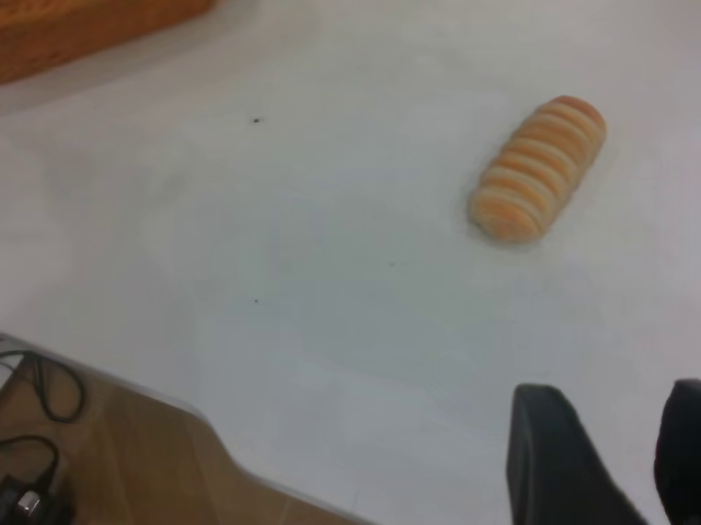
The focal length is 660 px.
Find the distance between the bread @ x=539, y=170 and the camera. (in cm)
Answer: 48.8 centimetres
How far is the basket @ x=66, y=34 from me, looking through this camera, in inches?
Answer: 21.8 inches
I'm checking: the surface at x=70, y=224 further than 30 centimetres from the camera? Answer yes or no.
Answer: yes
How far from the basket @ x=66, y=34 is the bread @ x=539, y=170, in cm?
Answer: 39.6 centimetres
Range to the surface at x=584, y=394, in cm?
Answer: 44.4 centimetres
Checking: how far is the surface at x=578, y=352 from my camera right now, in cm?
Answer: 45.9 centimetres
